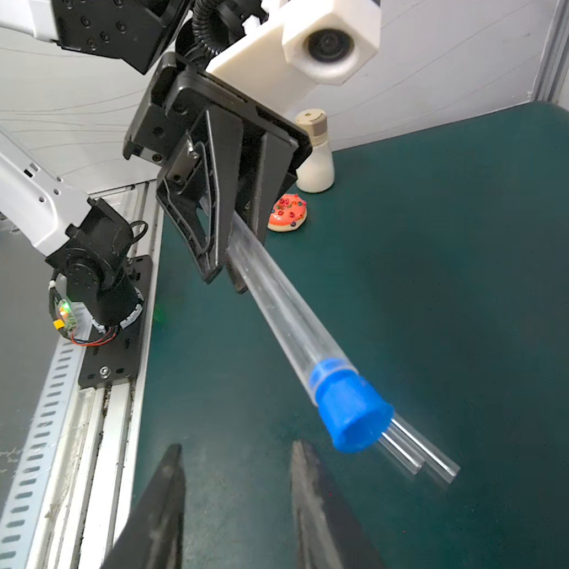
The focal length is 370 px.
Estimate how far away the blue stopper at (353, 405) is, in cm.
9.5
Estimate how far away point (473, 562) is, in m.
0.271
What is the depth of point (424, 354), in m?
0.393
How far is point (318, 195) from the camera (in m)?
0.623
